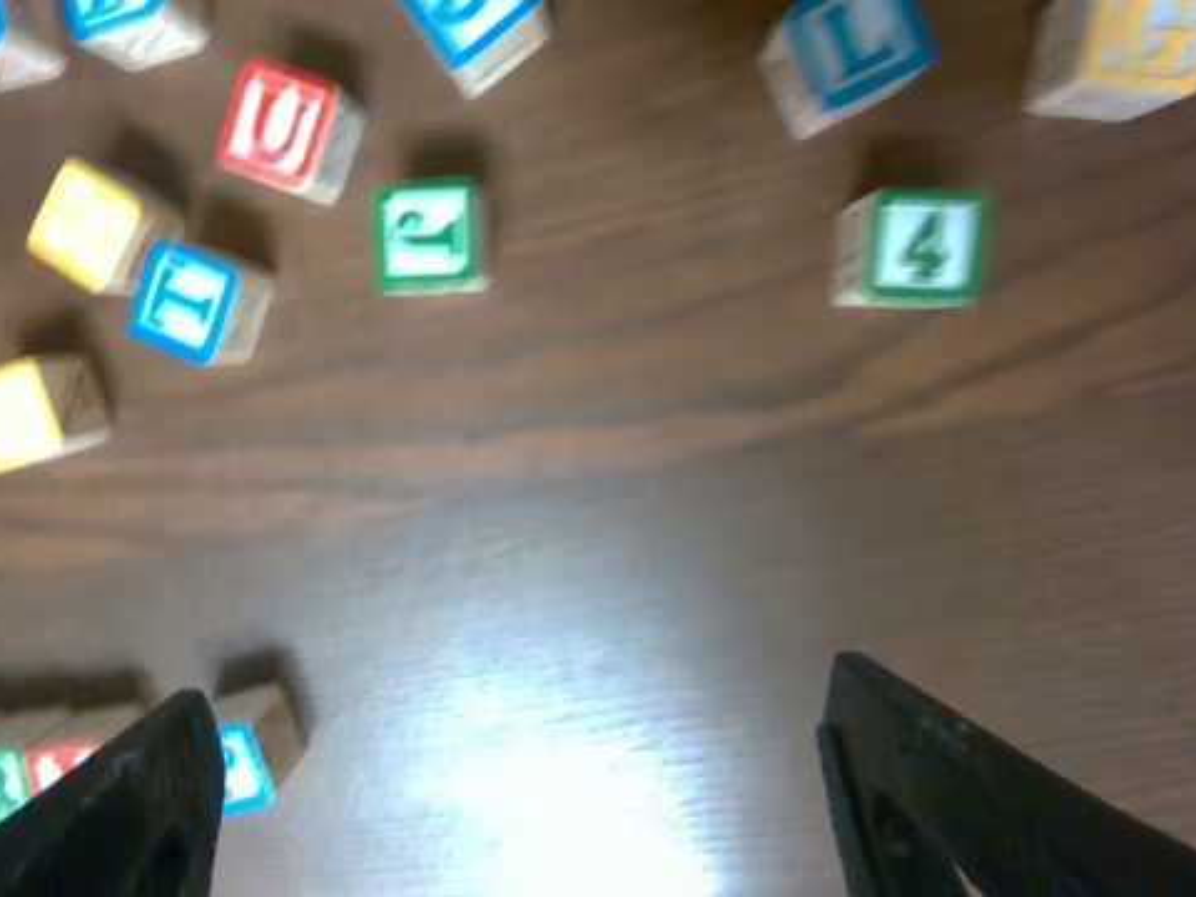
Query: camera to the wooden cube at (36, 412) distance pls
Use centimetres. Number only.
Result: 26.4
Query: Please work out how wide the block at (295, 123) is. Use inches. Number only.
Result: 1.6
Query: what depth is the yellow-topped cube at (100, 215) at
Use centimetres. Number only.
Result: 25.2
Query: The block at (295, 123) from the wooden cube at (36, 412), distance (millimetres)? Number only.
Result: 127
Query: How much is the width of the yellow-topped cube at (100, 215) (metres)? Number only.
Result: 0.033
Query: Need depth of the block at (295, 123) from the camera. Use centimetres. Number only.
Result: 23.9
